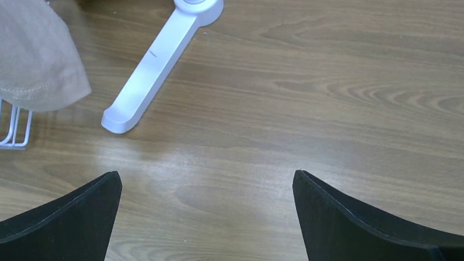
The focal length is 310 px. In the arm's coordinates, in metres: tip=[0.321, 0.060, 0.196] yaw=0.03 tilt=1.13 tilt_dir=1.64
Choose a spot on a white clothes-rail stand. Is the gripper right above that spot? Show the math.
White clothes-rail stand: at (198, 1)
Going straight down, the gripper lands at: (228, 200)
Error right in the picture ≈ -0.026 m
Error up in the picture ≈ 0.219 m
Picture right, in the arm's axes = (cos(yaw), sin(yaw)) = (cos(0.03), sin(0.03)) = (1.000, 0.030)
Picture up, in the arm's axes = (-sin(yaw), cos(yaw)) = (-0.030, 1.000)
Move = error right × picture right + error up × picture up = -0.026 × (1.000, 0.030) + 0.219 × (-0.030, 1.000) = (-0.033, 0.218) m
Goal = tip + move = (0.321, 0.060) + (-0.033, 0.218) = (0.288, 0.278) m
Length of the move = √((-0.033)² + 0.218²) = 0.220 m
Lined up (within 0.02 m)? 0.220 ≥ 0.02, so no
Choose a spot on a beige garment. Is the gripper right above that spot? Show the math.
Beige garment: at (22, 55)
Going straight down, the gripper lands at: (228, 200)
Error right in the picture ≈ -0.113 m
Error up in the picture ≈ 0.078 m
Picture right, in the arm's axes = (cos(yaw), sin(yaw)) = (cos(0.03), sin(0.03)) = (1.000, 0.030)
Picture up, in the arm's axes = (-sin(yaw), cos(yaw)) = (-0.030, 1.000)
Move = error right × picture right + error up × picture up = -0.113 × (1.000, 0.030) + 0.078 × (-0.030, 1.000) = (-0.115, 0.075) m
Goal = tip + move = (0.321, 0.060) + (-0.115, 0.075) = (0.206, 0.135) m
Length of the move = √((-0.115)² + 0.075²) = 0.137 m
Lined up (within 0.02 m)? 0.137 ≥ 0.02, so no
